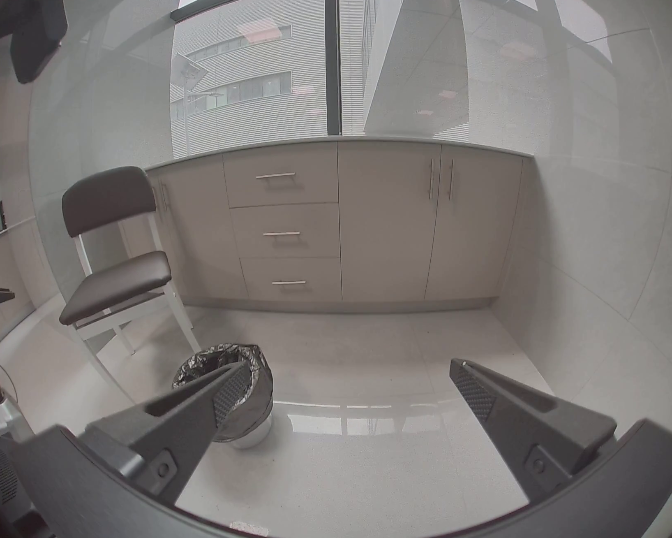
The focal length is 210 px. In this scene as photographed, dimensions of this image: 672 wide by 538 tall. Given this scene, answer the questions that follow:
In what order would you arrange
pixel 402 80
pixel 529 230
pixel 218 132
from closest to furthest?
pixel 529 230, pixel 402 80, pixel 218 132

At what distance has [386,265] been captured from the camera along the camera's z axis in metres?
0.872

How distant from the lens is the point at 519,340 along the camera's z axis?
2.476 ft

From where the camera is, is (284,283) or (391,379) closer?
(391,379)

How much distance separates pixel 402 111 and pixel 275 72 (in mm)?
772

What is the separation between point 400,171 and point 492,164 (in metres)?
0.382

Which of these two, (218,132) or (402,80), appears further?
(218,132)

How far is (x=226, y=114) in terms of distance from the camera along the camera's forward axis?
3.463 feet

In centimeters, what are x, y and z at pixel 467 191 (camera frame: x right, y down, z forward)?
(50.7, -29.5, 70.1)

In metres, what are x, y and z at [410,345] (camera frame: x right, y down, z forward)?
(0.315, 0.330, 0.853)

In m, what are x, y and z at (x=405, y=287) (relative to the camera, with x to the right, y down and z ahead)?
(0.308, 0.083, 0.914)

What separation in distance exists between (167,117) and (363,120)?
1385 millimetres

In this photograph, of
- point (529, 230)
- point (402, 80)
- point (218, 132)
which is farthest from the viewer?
point (218, 132)

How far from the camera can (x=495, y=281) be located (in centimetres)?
86.8

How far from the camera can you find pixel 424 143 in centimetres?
64.1

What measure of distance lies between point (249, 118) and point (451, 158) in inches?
45.49

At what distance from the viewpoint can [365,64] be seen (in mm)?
854

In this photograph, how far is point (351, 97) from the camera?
95.2cm

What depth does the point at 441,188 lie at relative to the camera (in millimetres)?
707

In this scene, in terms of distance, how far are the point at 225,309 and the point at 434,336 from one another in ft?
3.597

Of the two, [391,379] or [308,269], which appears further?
[308,269]

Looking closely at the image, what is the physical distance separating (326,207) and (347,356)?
59.1 cm

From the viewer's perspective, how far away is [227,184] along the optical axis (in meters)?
0.758
